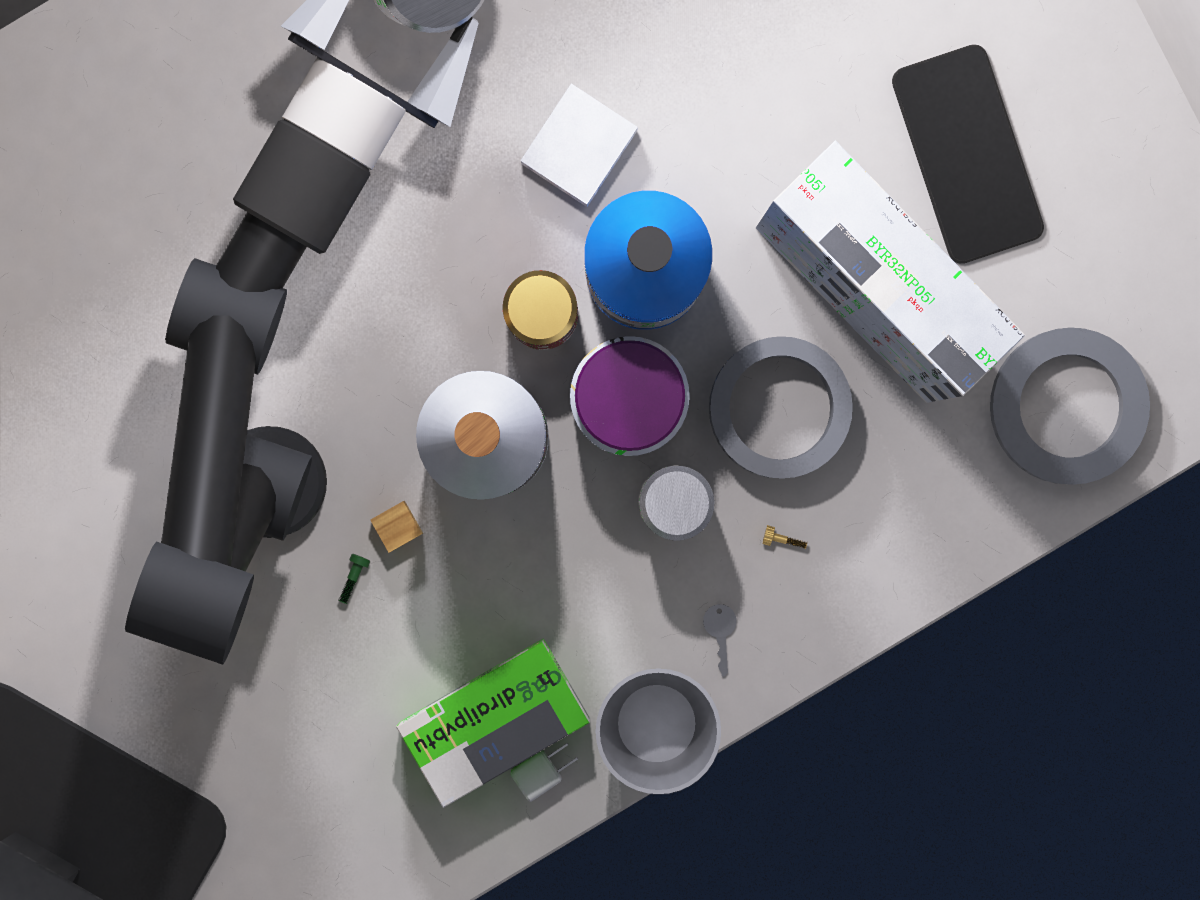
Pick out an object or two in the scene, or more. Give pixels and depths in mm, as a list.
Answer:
- box [493, 723]: 2985 mm

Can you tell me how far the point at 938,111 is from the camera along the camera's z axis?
304.4 centimetres

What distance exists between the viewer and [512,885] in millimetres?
3943

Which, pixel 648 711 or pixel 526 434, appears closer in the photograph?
pixel 526 434

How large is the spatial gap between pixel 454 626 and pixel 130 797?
270 mm

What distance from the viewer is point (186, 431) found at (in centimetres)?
277.3

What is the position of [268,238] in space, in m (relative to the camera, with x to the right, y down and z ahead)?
(-0.228, -0.146, 2.840)

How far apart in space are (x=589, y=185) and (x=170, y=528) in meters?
0.472

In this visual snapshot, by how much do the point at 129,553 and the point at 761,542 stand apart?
1.535 feet

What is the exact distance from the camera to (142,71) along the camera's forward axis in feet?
10.014

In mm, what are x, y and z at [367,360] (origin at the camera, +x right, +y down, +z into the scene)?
(-172, -66, 3052)

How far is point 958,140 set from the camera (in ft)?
9.986

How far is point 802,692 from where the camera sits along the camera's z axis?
305.1 centimetres

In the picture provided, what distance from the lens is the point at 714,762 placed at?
3.944m

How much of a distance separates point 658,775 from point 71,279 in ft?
1.864

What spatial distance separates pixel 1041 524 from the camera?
3.051 meters

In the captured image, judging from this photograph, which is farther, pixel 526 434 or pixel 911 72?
pixel 911 72

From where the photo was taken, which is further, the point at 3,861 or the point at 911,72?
the point at 911,72
